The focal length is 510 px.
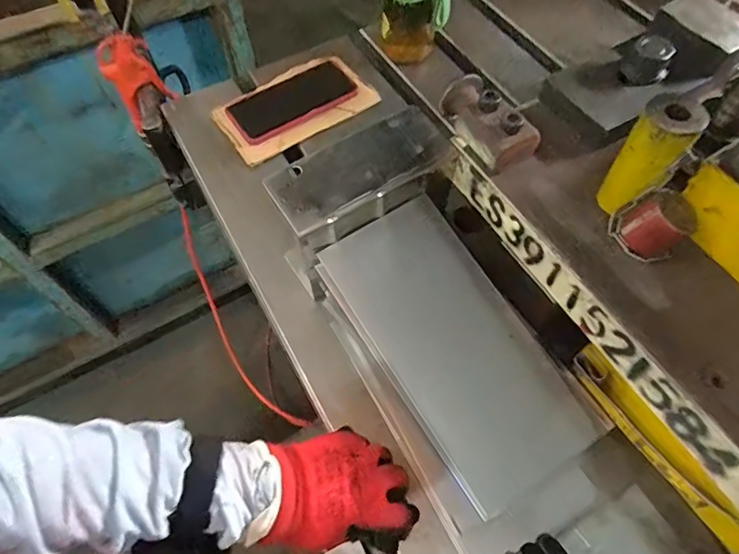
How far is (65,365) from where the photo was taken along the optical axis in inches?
56.08

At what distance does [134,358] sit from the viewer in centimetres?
158.1

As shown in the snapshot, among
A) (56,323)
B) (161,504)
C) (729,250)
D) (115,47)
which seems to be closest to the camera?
(161,504)

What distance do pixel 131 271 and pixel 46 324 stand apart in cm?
24.2

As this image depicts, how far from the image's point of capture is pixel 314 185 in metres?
0.449

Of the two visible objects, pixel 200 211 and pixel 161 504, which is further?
pixel 200 211

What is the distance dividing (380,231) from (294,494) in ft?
0.772

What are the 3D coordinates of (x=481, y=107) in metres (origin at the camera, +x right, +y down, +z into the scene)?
(0.096, -0.144, 0.433)

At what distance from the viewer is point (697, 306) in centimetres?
37.7

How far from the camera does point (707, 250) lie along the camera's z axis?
0.391m

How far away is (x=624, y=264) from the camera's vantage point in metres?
0.397

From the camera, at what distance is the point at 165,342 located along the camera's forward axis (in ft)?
5.264

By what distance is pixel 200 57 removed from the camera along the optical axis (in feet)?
3.143

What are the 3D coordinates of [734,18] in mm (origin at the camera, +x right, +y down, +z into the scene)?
(348, -246, 484)

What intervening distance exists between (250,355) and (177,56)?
0.938 m

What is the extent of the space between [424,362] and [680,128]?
289 mm

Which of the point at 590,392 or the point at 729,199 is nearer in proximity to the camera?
the point at 729,199

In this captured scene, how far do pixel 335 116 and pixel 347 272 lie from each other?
26.8 centimetres

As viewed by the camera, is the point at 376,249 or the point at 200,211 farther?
the point at 200,211

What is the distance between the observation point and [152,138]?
0.706 meters

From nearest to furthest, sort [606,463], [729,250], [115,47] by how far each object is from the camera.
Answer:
[729,250] → [606,463] → [115,47]

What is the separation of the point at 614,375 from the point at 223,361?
1.420m

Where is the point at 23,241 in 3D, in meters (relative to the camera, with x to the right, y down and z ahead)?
(-0.725, -0.074, 1.067)
